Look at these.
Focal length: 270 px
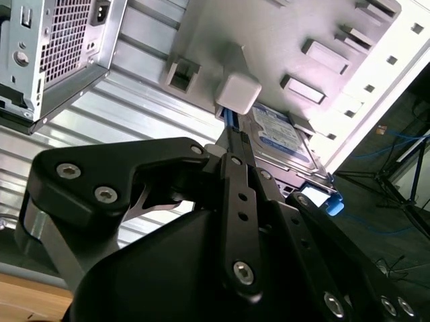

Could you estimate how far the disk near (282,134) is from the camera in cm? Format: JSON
{"estimate_cm": 29.1}
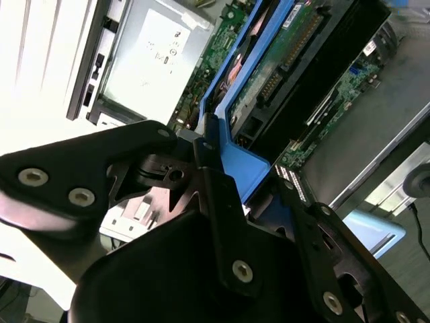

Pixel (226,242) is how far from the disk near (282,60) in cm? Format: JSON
{"estimate_cm": 8.9}
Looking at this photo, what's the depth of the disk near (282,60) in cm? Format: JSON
{"estimate_cm": 12.2}
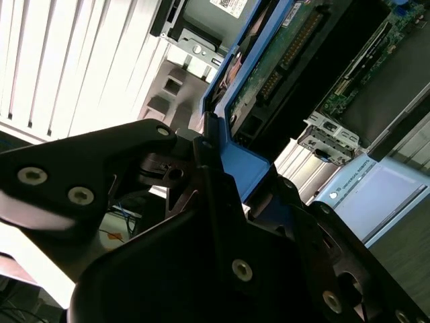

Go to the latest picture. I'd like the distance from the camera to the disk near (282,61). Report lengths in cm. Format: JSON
{"estimate_cm": 12.2}
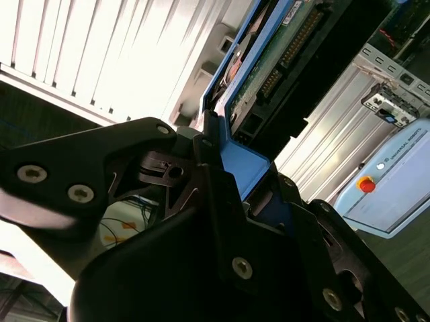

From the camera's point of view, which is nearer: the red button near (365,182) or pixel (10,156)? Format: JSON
{"estimate": "pixel (10,156)"}
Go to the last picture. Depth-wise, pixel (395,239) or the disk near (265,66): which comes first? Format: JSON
{"estimate": "disk near (265,66)"}
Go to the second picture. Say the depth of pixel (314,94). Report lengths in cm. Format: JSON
{"estimate_cm": 12.0}
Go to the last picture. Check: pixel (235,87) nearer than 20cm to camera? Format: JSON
{"estimate": true}
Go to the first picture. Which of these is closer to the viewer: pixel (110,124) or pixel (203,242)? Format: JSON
{"estimate": "pixel (203,242)"}
